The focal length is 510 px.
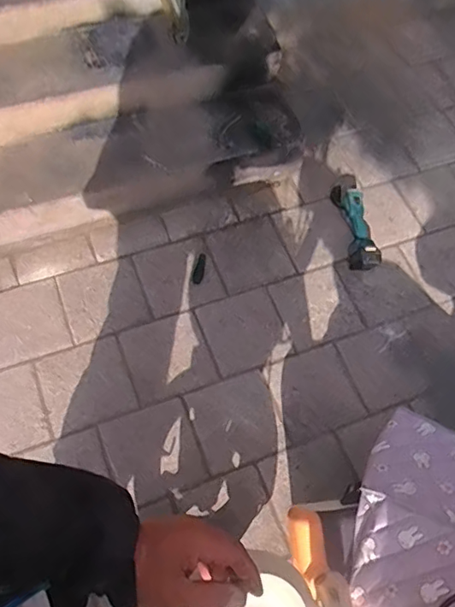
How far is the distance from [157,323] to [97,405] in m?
0.307

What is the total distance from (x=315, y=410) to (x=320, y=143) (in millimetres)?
1026

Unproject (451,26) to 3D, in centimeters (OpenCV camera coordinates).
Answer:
(96.4, -119.3, 224.3)

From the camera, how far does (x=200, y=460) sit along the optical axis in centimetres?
142.4

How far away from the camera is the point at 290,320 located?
1628 mm

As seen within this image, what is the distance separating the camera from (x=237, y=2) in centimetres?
164.4

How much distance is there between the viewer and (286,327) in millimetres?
1616

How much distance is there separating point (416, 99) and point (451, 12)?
502 mm

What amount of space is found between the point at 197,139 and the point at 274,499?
1149 mm

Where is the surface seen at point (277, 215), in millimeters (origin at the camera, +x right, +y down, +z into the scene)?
(175, -310, 1801)

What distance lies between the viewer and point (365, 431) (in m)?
1.501

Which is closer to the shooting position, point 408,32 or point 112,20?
point 112,20

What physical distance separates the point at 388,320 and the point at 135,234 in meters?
0.872

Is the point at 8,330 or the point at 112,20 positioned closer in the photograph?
the point at 8,330

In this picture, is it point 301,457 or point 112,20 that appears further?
point 112,20

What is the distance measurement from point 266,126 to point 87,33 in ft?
2.180

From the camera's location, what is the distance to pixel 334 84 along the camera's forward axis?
6.929 feet

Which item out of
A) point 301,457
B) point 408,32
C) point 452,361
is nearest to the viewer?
point 301,457

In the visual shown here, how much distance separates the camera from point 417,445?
1.149m

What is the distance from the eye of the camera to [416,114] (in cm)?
205.8

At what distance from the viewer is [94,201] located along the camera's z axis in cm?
164.3

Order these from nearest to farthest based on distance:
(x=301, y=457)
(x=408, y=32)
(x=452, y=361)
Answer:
(x=301, y=457)
(x=452, y=361)
(x=408, y=32)

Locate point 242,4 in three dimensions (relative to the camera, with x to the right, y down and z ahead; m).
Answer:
(0.047, -0.955, 1.652)
